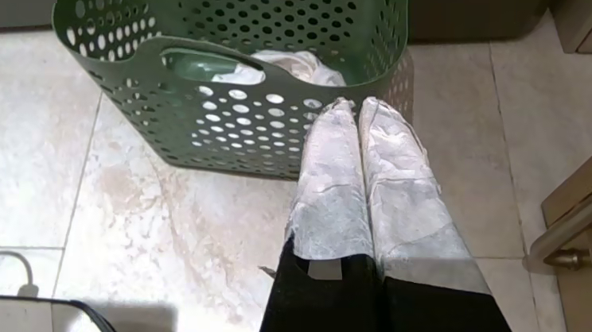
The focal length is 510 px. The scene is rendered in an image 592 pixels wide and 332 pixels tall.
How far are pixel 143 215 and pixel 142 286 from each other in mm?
102

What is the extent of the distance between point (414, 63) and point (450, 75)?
0.206ft

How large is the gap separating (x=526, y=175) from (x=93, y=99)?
2.289 ft

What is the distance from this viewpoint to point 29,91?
2.810 feet

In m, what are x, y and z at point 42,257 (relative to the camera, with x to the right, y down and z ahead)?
(-0.354, 0.127, 0.738)

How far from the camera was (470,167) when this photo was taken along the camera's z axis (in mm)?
786

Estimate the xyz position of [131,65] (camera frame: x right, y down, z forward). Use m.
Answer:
(-0.165, -0.102, 0.519)

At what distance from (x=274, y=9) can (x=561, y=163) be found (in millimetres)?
500

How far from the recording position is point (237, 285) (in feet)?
2.350

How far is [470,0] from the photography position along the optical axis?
77.6 cm

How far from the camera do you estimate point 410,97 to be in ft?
2.749

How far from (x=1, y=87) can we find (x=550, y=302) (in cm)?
91.0

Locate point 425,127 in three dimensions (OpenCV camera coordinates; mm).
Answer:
(207, -63, 820)

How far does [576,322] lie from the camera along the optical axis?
677mm

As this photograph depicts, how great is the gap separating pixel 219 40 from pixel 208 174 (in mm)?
220

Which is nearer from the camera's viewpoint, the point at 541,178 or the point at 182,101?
the point at 182,101

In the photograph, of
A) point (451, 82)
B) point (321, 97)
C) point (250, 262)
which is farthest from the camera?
point (451, 82)

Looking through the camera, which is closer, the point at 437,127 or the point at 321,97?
the point at 321,97

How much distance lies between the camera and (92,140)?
32.10 inches

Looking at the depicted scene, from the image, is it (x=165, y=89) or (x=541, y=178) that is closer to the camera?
(x=165, y=89)

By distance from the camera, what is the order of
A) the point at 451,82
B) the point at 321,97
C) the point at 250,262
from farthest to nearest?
the point at 451,82
the point at 250,262
the point at 321,97

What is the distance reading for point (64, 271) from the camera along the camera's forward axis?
2.395 ft

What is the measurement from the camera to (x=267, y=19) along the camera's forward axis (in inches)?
30.77
